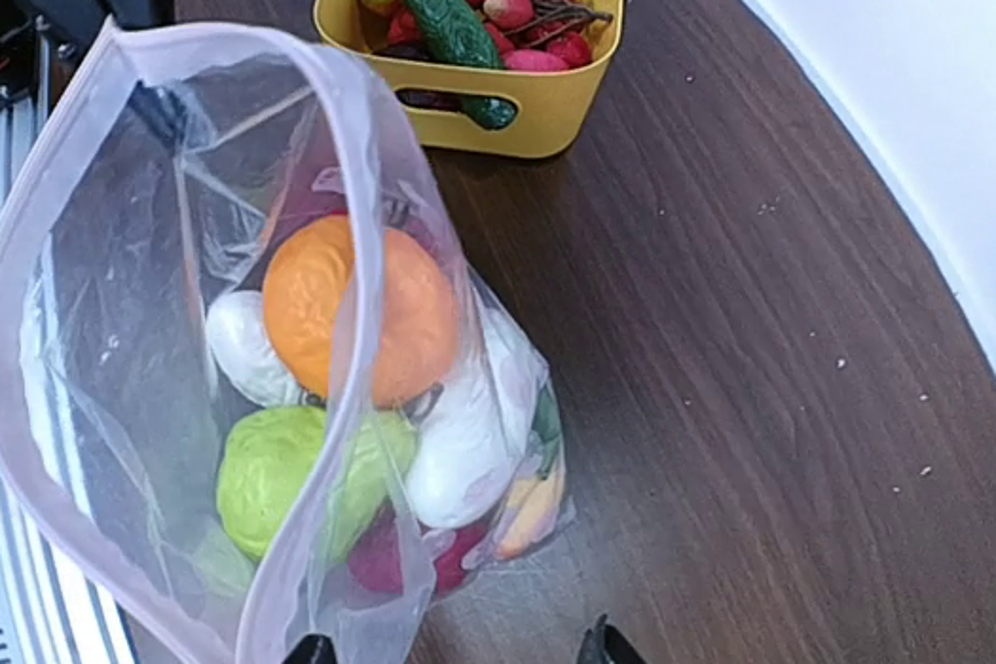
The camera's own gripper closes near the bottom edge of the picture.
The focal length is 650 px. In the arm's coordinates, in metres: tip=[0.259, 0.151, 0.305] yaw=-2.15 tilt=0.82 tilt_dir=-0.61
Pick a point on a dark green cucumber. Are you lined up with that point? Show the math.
Dark green cucumber: pixel (458, 36)
Spot straight below the gripper: (443, 603)
Error right in the image ≈ 0.012 m
Error up in the image ≈ 0.347 m
Image right, in the arm's axes = (cos(yaw), sin(yaw)) = (cos(-2.15), sin(-2.15)) = (-0.547, -0.837)
Image up, in the arm's axes = (-sin(yaw), cos(yaw)) = (0.837, -0.547)
Move = error right * image right + error up * image up = 0.012 * (-0.547, -0.837) + 0.347 * (0.837, -0.547) = (0.284, -0.200) m
Target = tip + move = (0.259, 0.151) + (0.284, -0.200) = (0.543, -0.049) m
Length of the move = sqrt(0.284^2 + (-0.200)^2) = 0.347 m
Lined up (within 0.02 m)? 0.347 >= 0.02, so no
